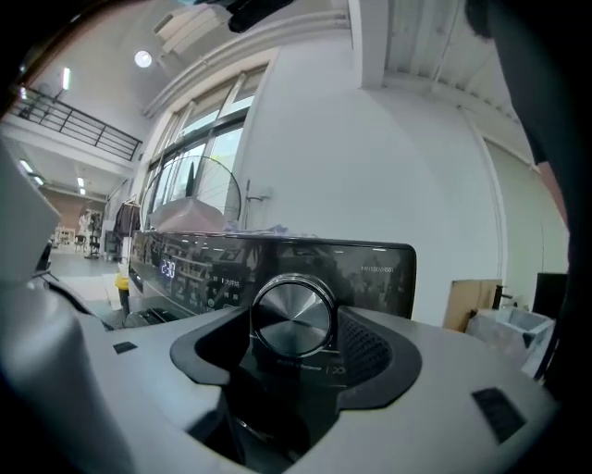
Q: So how far is the surface at (256, 146) from the surface at (331, 332) in meters?
A: about 1.311 metres
Q: Is the surface at (178, 304) set back farther from the camera than the surface at (358, 128)? Return a boolean.
A: false
Q: From where this photo was taken, how far away is the surface at (331, 332) in meters?
A: about 0.097 metres
Q: Which has more distance from the camera: the surface at (256, 146) or the surface at (317, 343)?
A: the surface at (256, 146)
